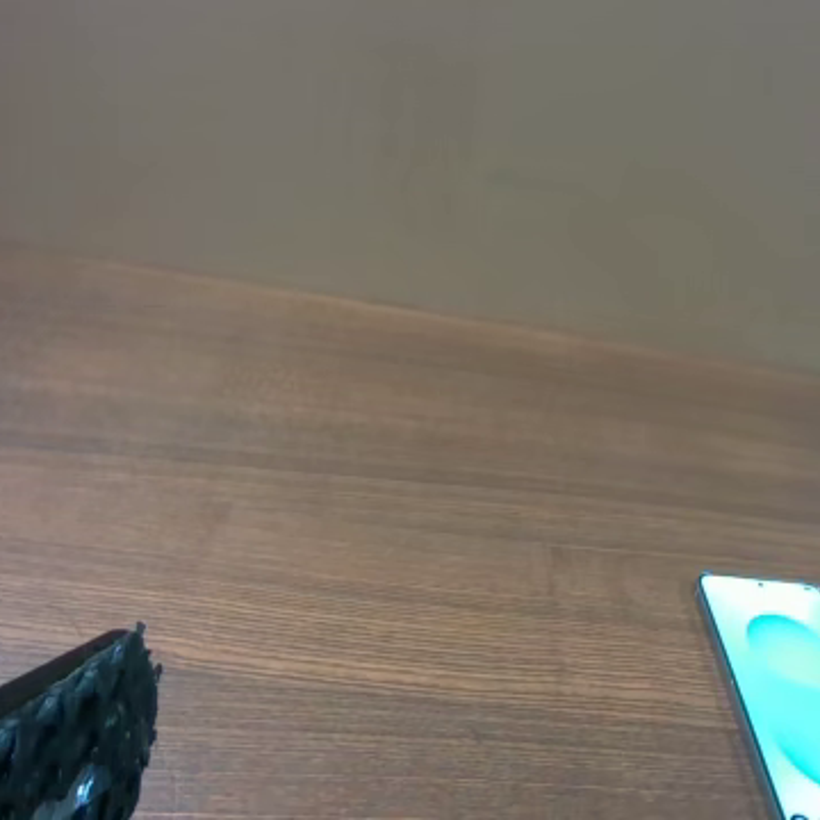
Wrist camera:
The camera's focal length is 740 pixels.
Input: what's the forward distance to the phone at (773,618) from the fingertips along the approach axis
Output: 209 mm
Input: Left of the end effector or right of it, where's the phone at (773,618)?
Output: right
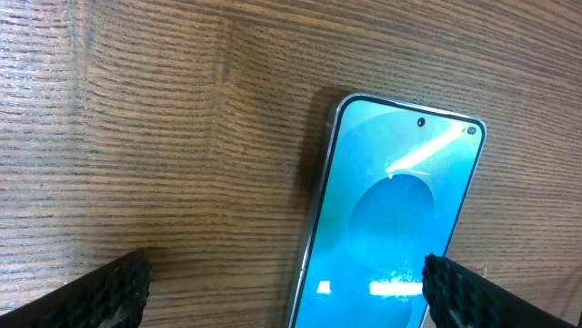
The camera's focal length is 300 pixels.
Input: what's the forward distance to the phone at (403,148) from the fingertips along the approach axis
Output: 32 mm
Input: Left of the end effector or right of it, where's the phone at (403,148)?
Output: right
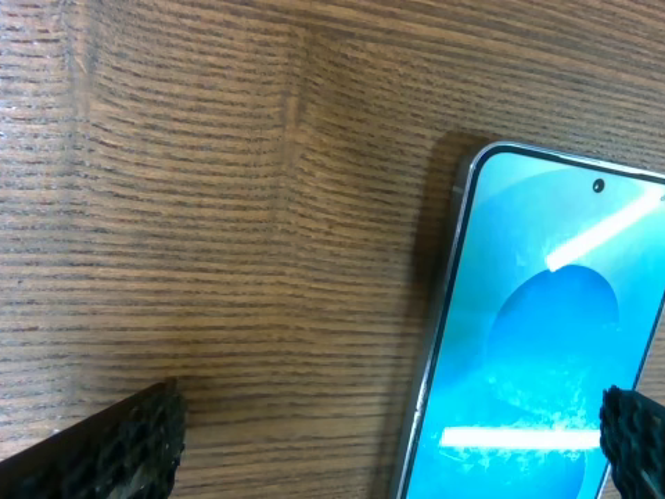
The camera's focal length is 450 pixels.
Input: what's the forward distance to the phone at (571,229) from the fingertips along the approach axis
Output: 31 mm
Input: Left of the end effector or right of it, where's the phone at (571,229)?
Output: right
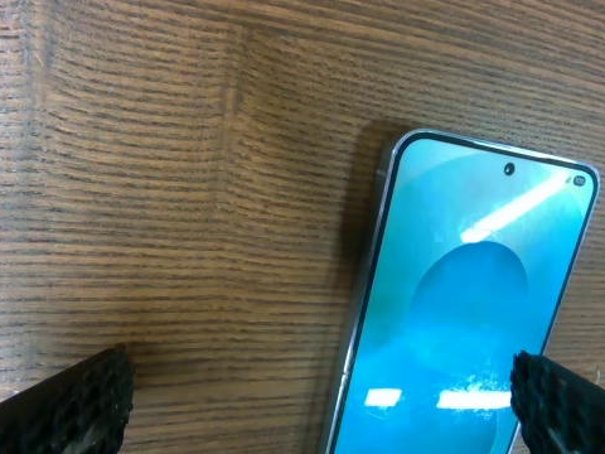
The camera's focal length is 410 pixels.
Input: what's the forward distance to the phone at (484,207) from the fingertips along the approach axis
Output: 31 mm
Input: Left of the end effector or right of it, where's the phone at (484,207)?
Output: right
